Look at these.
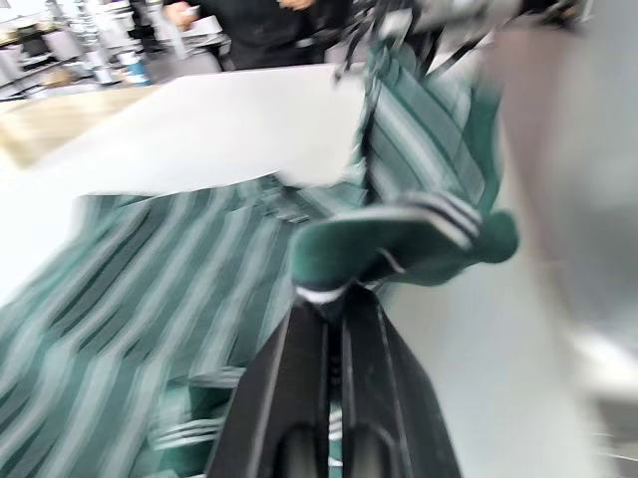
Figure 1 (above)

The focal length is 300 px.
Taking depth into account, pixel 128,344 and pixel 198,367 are 59mm apart.
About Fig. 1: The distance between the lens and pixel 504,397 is 164mm.
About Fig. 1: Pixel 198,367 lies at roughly 185mm from the camera.
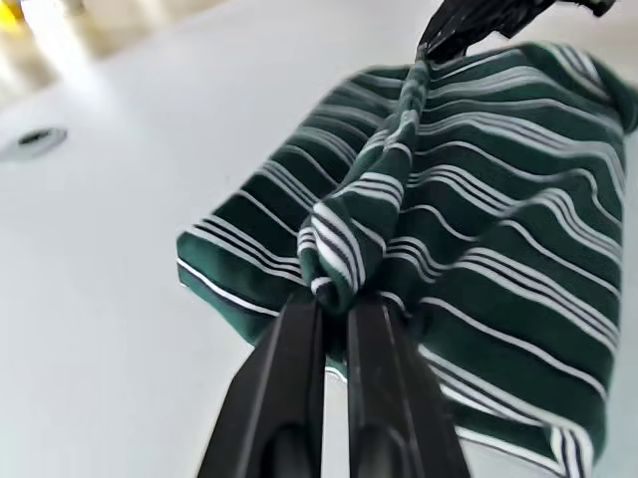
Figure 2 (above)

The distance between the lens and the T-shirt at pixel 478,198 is 131mm.
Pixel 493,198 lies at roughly 132mm from the camera.
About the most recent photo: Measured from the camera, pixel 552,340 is 93mm away.
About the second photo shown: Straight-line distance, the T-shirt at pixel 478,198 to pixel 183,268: 130mm.
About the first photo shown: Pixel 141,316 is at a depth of 220mm.
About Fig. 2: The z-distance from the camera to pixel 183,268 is 126mm.
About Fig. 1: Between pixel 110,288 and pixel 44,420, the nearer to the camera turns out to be pixel 44,420.
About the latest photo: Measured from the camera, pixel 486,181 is 137mm away.
